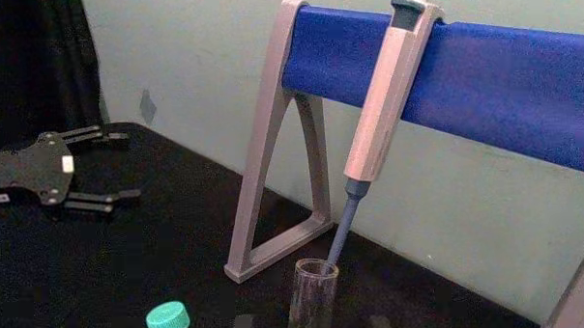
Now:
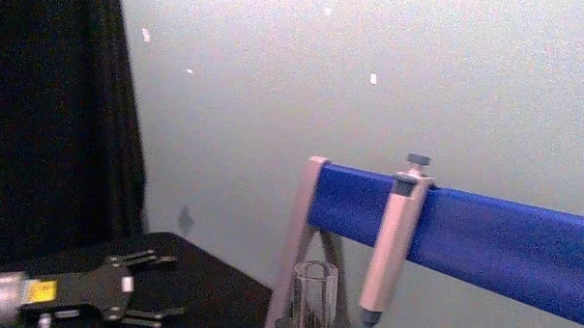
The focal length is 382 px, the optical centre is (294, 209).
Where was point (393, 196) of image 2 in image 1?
[391, 30]
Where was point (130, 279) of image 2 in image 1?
[70, 158]
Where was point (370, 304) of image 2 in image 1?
[357, 172]
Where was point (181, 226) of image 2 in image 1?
[143, 114]
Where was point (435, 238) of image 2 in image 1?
[440, 89]
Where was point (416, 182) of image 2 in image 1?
[421, 10]
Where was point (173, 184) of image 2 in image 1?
[129, 63]
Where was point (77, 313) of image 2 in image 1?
[7, 197]
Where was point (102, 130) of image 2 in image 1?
out of view
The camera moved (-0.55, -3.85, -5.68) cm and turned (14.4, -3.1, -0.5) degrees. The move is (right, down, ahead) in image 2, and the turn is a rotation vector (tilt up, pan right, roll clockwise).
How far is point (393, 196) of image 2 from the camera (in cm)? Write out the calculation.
Match in image 1: (391, 30)
Lens distortion: small
Without the rotation = (391, 30) rotated by (-14.4, 3.1, 0.5) degrees = (406, 136)
Shift in y = 136 - 196 = -60 px
Pixels from centre = 136 - 209 = -73 px
Depth = (focal length × move down - pixels from centre × move ahead) / shift = (382 × (-3.85) - (-73) × (-5.68)) / (-60) = (-1470.7 - 414.64) / (-60) = -1885.34 / (-60) = 31.4 cm
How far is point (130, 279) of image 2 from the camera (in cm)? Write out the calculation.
Match in image 1: (70, 158)
Lens distortion: small
Without the rotation = (70, 158) rotated by (-14.4, 3.1, 0.5) degrees = (97, 253)
Shift in x = 97 - 130 = -33 px
Pixels from centre = 97 - 294 = -197 px
Depth = (focal length × move right - pixels from centre × move ahead) / shift = (382 × (-0.55) - (-197) × (-5.68)) / (-33) = (-210.1 - 1118.96) / (-33) = -1329.06 / (-33) = 40.3 cm
